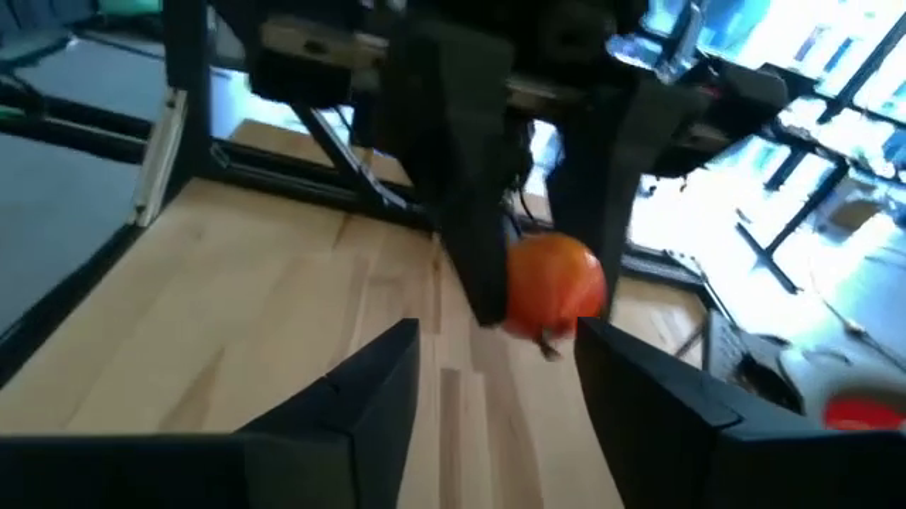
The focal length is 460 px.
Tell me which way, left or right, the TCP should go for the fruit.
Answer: right
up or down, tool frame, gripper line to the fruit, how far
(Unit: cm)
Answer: 0.9 up
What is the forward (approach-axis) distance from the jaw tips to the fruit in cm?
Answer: 1.2
